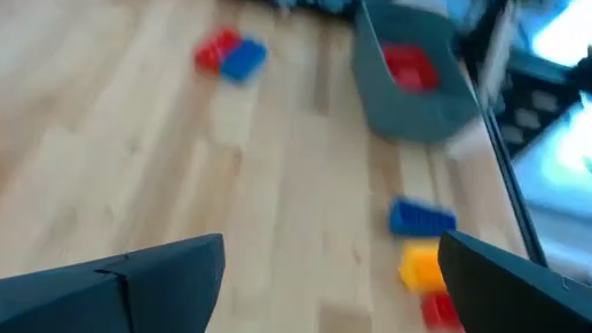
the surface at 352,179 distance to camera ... 15.4 in
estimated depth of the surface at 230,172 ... 14.0 in
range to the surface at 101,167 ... 12.8 in
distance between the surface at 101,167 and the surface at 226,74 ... 7.0 in
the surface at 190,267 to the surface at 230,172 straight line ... 10.9 in
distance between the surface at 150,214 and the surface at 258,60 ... 9.2 in
